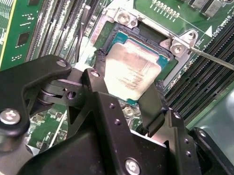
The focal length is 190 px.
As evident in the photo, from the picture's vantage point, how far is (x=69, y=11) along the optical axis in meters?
0.132

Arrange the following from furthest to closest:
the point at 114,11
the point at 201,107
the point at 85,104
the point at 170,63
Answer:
the point at 201,107, the point at 170,63, the point at 114,11, the point at 85,104

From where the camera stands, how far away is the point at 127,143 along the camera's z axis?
0.071m

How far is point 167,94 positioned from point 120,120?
0.099 meters

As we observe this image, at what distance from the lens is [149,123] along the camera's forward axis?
0.422ft

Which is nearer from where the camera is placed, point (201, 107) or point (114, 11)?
point (114, 11)

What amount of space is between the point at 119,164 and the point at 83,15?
109mm

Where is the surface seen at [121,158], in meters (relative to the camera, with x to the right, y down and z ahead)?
(0.001, 0.024, 0.063)

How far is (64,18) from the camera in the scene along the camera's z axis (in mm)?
134

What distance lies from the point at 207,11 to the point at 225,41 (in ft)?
0.099

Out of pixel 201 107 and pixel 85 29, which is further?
pixel 201 107

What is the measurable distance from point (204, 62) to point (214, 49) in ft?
0.040

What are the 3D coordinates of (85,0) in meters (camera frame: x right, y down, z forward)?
(-0.022, -0.060, 0.128)

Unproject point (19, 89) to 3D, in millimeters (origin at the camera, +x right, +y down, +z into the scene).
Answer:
(-39, 1, 73)

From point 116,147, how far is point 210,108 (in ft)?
0.457

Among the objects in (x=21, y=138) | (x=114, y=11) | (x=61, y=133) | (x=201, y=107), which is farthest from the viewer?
(x=61, y=133)

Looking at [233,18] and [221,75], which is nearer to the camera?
[233,18]

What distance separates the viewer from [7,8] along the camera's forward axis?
0.134 m

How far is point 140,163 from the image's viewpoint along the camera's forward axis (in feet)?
0.213

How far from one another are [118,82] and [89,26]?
4.9 centimetres

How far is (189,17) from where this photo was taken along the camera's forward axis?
0.134 meters

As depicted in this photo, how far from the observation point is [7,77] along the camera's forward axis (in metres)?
0.076

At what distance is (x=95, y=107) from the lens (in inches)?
3.33
